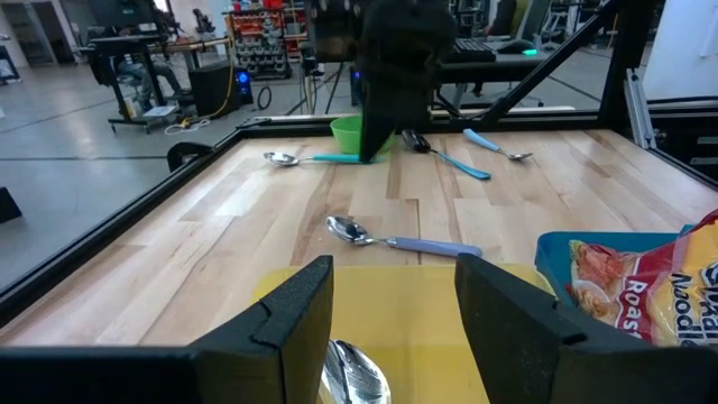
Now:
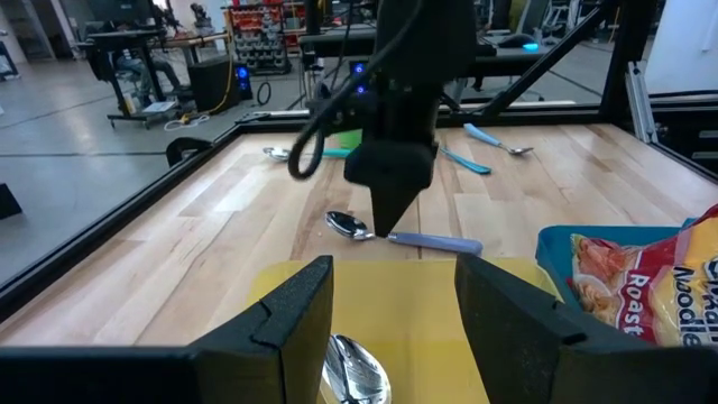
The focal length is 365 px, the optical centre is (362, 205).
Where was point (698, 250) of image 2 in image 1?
[695, 257]
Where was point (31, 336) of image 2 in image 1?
[33, 338]
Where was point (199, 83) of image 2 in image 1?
[199, 88]
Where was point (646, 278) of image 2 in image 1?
[644, 285]
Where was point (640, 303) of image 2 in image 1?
[638, 309]
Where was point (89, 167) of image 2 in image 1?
[89, 171]
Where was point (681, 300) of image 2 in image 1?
[679, 306]
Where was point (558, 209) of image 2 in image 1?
[557, 215]
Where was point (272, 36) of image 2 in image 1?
[272, 41]
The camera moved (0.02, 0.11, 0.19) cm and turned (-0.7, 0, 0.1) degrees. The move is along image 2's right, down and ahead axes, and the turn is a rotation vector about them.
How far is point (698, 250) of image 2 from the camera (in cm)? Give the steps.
Match in image 1: (695, 257)
Lens distortion: small
Without the rotation = (695, 257) rotated by (0.7, 0, -0.1) degrees = (695, 252)
Parallax in x = 695 - 698 = -3 px, too small to triangulate
Estimated depth ≈ 17.6 cm
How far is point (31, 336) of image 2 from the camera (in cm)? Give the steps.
Match in image 1: (33, 338)
Lens distortion: small
Without the rotation = (33, 338) rotated by (0.7, 0, -0.1) degrees = (35, 334)
Parallax in x = 35 - 31 = 4 px, too small to triangulate
Estimated depth ≈ 30.0 cm
